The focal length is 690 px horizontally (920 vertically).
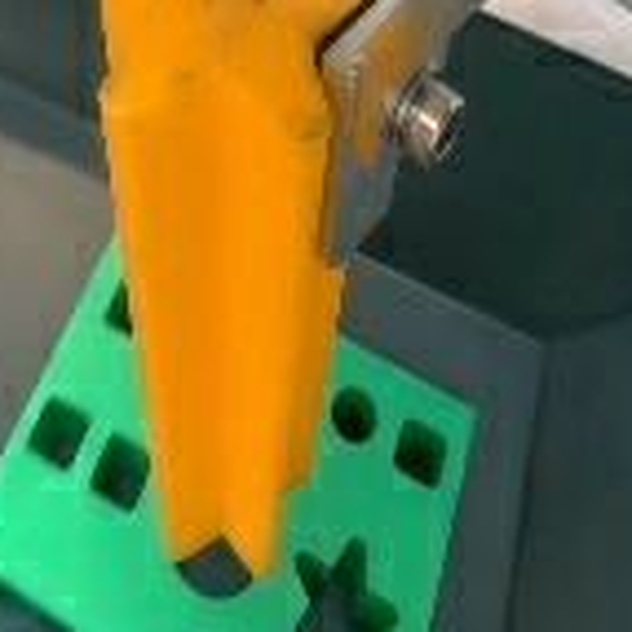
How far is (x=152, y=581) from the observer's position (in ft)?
1.132

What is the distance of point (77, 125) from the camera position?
0.506 meters

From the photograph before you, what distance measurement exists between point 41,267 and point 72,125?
97 mm

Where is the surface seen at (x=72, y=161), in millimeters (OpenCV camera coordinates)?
(-181, -86, 493)

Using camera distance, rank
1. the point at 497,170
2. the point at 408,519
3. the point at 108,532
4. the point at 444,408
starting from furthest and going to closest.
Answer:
1. the point at 497,170
2. the point at 444,408
3. the point at 408,519
4. the point at 108,532

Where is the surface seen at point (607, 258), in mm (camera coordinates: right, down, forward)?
(181, -27, 450)

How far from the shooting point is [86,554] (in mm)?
344

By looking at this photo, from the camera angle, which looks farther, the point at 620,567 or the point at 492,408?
the point at 492,408

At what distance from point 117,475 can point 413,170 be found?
237mm

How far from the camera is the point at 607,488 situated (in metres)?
0.416

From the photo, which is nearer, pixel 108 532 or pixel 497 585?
pixel 108 532

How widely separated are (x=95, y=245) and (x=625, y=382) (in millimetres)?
349

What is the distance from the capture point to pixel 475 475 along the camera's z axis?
1.474 ft

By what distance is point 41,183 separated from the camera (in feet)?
1.581

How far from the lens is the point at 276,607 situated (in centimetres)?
35.0

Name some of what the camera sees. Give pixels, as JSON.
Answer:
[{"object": "bar", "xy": [214, 289]}]

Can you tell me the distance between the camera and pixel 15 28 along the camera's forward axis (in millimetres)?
487

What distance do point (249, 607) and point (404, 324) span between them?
0.641 feet
